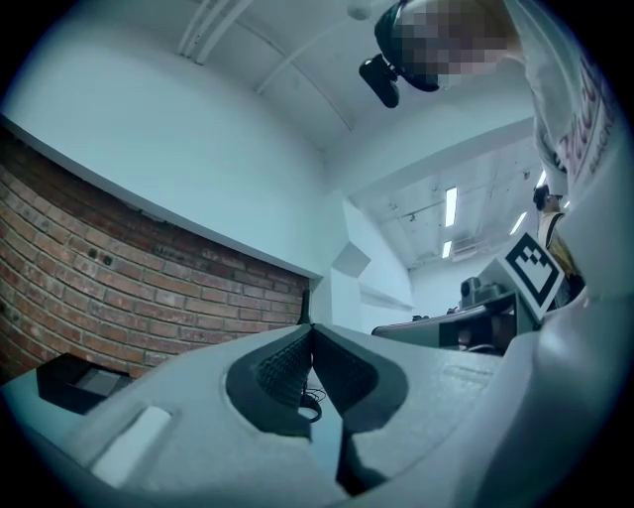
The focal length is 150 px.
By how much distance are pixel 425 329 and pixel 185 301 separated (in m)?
0.716

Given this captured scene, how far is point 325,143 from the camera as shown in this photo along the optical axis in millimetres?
1695

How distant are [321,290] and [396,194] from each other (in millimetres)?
2412

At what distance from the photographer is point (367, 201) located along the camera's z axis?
4.307ft

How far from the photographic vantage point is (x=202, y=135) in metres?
0.542

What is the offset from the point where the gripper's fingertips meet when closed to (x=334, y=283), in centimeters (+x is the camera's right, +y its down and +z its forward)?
(12.0, 14.9, 85.5)

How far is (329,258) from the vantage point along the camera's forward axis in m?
1.009

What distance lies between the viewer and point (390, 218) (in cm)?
293.6

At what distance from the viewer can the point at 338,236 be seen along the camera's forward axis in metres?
1.020

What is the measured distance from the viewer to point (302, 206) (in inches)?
41.46

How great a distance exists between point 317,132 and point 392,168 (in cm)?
115.3

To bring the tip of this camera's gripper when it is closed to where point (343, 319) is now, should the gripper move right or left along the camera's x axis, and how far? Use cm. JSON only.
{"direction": "right", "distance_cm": 17.6}

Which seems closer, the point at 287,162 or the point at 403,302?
the point at 287,162

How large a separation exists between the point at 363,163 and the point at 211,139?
122.4 centimetres

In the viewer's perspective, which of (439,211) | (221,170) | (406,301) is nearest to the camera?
(221,170)

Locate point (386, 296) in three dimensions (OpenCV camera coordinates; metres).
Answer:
(1.105, 0.670, 2.113)

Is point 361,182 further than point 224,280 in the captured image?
Yes

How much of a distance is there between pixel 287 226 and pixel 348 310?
0.689 m

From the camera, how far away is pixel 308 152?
4.814 feet

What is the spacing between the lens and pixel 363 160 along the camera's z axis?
1.255m

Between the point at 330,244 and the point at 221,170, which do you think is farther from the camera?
the point at 330,244

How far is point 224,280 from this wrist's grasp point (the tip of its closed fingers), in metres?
0.668

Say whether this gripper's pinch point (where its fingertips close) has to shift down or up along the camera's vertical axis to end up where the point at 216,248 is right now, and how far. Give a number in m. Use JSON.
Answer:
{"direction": "up", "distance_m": 0.072}

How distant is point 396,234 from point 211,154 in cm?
381.7

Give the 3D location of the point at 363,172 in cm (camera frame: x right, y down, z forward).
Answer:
(43.3, -72.3, 121.3)

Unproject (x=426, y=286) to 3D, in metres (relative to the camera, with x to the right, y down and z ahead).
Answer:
(3.980, 1.204, 4.539)

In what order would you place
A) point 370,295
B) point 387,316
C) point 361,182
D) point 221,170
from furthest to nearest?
point 387,316 > point 370,295 > point 361,182 > point 221,170
